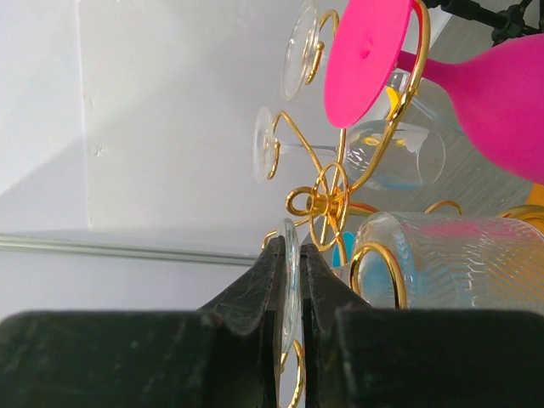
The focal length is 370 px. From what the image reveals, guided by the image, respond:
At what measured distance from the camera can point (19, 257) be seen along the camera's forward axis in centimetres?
99.5

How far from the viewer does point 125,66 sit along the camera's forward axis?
665mm

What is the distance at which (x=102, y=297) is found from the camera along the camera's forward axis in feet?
3.256

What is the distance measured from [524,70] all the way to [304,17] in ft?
0.467

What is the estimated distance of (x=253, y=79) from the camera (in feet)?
2.306

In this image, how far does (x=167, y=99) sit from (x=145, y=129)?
0.297 feet

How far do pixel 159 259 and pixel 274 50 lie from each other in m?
0.705

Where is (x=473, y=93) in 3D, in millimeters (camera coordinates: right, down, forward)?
(101, -56, 177)

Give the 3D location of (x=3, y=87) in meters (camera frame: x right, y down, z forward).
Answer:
(-0.468, -0.205, 0.677)

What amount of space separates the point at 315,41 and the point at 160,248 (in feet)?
3.170

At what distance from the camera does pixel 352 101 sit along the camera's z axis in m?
0.163

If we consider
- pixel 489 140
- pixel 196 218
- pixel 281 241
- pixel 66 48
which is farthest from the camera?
pixel 196 218

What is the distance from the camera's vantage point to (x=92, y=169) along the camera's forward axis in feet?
2.773

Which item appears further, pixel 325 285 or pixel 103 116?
pixel 103 116

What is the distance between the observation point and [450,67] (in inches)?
6.97

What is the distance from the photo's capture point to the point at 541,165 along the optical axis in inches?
7.06

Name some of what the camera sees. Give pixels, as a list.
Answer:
- wine glass rack (324,200)

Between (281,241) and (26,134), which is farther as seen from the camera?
(26,134)
